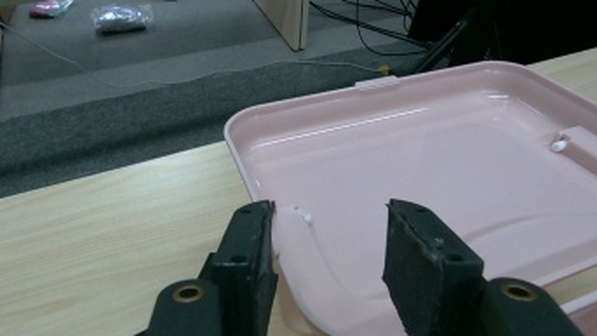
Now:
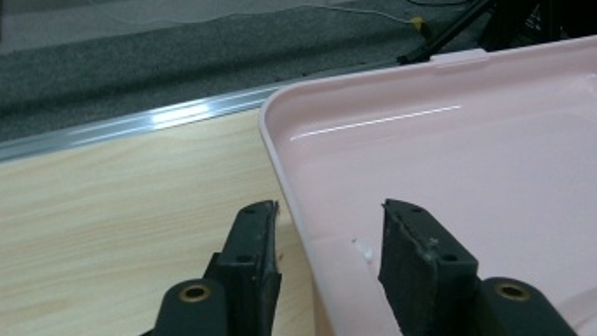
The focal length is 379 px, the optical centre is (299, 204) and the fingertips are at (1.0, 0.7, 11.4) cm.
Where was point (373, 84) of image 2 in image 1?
[313, 104]
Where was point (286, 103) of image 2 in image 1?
[245, 122]
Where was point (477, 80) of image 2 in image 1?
[396, 99]
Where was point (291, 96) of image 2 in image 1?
[248, 116]
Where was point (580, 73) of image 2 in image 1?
[474, 90]
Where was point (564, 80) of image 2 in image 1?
[463, 96]
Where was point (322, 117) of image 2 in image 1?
[277, 131]
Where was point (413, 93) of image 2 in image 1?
[346, 109]
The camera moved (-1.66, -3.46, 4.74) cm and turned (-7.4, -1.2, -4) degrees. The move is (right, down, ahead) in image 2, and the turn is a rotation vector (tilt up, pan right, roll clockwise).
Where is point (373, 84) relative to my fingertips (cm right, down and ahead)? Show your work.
In image 1: (313, 104)
Lens distortion: small
Without the rotation = (313, 104) rotated by (7.4, 1.2, 4) degrees = (331, 51)
Disparity in x = 331 - 373 = -42 px
Pixels from centre = 331 - 299 = 32 px
Depth = (focal length × move right - pixels from centre × move ahead) / disparity = (379 × (-1.66) - 32 × 4.74) / (-42) = (-629.14 - 151.68) / (-42) = -780.82 / (-42) = 18.6 cm
Right of the camera = (x - centre x) × depth / focal length = (373 - 299) × 18.6 / 379 = 3.6 cm
Down from the camera = (y - centre y) × depth / focal length = (84 - 204) × 18.6 / 379 = -5.9 cm
From the fingertips = (right, down, depth) - fingertips = (3.6, -5.9, 18.6) - (1.0, 0.7, 11.4) = (2.6, -6.6, 7.2) cm
Is that point where the fingertips would close? no
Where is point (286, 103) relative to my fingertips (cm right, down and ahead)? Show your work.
In image 1: (245, 122)
Lens distortion: small
Without the rotation = (245, 122) rotated by (7.4, 1.2, 4) degrees = (259, 66)
Disparity in y = 66 - 103 = -37 px
Pixels from centre = 66 - 204 = -138 px
Depth = (focal length × move down - pixels from centre × move ahead) / disparity = (379 × (-3.46) - (-138) × 4.74) / (-37) = (-1311.34 - (-654.12)) / (-37) = -657.22 / (-37) = 17.8 cm
Right of the camera = (x - centre x) × depth / focal length = (286 - 299) × 17.8 / 379 = -0.6 cm
Down from the camera = (y - centre y) × depth / focal length = (103 - 204) × 17.8 / 379 = -4.7 cm
From the fingertips = (right, down, depth) - fingertips = (-0.6, -4.7, 17.8) - (1.0, 0.7, 11.4) = (-1.6, -5.4, 6.4) cm
Is that point where the fingertips would close? no
